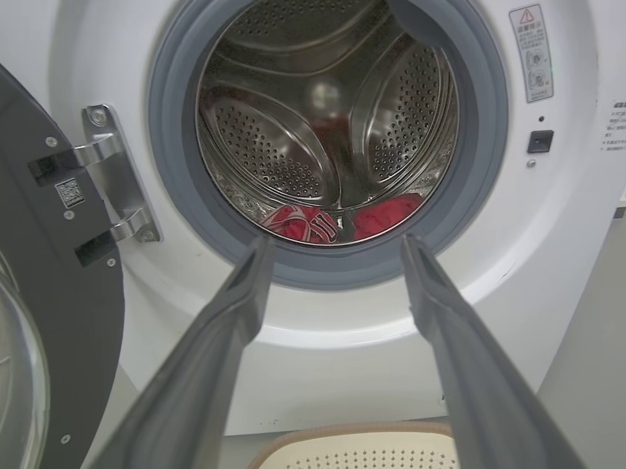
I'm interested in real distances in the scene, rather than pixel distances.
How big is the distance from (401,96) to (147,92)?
0.516 metres

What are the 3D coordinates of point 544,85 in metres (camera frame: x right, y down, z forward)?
(0.213, -0.138, 0.269)

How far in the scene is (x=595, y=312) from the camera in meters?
0.676

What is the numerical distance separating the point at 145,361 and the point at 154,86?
1.148 feet

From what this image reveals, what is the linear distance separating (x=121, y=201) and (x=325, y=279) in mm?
233

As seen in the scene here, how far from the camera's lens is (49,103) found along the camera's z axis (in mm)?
278

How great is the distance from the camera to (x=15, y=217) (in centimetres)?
23.8

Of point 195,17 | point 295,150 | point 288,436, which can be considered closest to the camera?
point 195,17

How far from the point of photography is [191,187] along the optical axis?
0.337m

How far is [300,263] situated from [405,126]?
0.448 meters

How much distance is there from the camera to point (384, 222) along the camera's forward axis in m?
0.513

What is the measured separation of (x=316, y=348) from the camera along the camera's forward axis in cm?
43.0

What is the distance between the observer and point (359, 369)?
0.453 m

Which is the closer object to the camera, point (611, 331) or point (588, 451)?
point (588, 451)

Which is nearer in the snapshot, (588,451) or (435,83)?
(588,451)

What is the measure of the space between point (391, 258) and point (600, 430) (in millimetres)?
494

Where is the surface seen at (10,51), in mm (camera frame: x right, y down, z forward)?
(-240, -145, 258)

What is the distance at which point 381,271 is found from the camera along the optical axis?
1.262ft

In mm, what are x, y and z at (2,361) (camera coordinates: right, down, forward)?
(-225, 92, 244)

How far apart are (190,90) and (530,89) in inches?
12.27

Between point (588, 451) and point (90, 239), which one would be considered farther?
point (588, 451)

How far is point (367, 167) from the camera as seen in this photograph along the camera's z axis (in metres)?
0.733

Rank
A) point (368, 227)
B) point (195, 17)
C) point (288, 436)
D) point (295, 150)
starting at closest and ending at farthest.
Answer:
1. point (195, 17)
2. point (288, 436)
3. point (368, 227)
4. point (295, 150)
